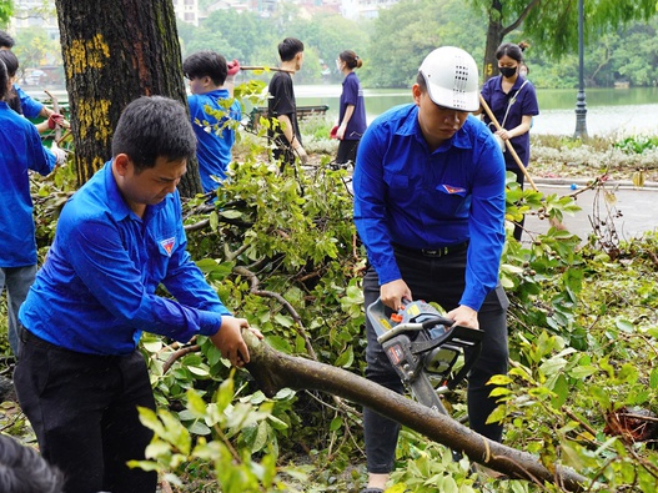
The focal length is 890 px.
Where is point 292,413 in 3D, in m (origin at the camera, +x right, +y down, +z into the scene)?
(-0.17, 0.80, 4.25)

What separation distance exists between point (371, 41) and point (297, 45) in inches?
2344

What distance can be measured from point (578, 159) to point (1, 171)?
13143 mm

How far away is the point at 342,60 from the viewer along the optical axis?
36.0 feet

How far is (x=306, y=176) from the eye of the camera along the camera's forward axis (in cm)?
538

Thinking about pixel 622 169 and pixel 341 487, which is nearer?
pixel 341 487

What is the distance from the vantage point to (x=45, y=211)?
5.57 metres

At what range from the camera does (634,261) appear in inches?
289

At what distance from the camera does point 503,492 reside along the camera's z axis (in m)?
3.40

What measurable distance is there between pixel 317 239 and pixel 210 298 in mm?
1743

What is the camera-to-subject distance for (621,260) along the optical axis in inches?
302

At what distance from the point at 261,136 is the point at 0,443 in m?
3.72

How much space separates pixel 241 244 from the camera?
5139 mm

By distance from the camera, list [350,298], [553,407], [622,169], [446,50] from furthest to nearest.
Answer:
[622,169]
[350,298]
[446,50]
[553,407]

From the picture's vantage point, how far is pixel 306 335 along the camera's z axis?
4.48 metres

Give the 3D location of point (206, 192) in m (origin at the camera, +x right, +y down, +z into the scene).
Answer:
(-0.79, -0.35, 5.73)

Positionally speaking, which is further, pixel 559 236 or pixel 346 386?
pixel 559 236

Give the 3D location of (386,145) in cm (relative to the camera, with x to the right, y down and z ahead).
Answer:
(24, -43, 375)

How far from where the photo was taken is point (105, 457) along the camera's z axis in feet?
10.2

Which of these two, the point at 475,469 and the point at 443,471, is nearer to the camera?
the point at 443,471

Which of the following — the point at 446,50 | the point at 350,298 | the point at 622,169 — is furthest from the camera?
the point at 622,169

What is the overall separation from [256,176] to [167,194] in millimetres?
2181

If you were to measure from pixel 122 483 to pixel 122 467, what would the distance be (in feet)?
0.22
